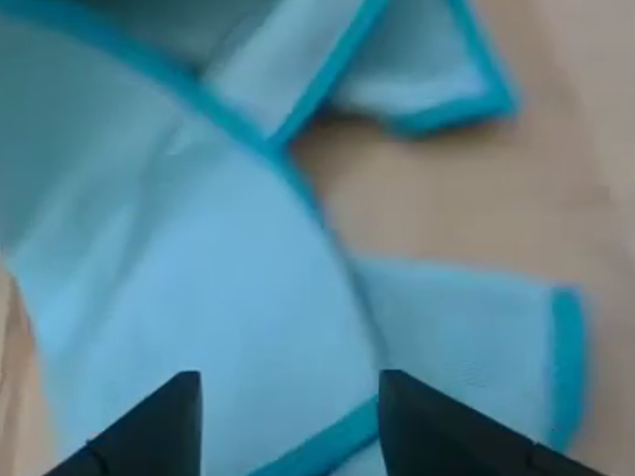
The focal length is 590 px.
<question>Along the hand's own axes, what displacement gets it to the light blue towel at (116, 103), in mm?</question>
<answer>Move 51 mm left, 51 mm up and 106 mm forward.</answer>
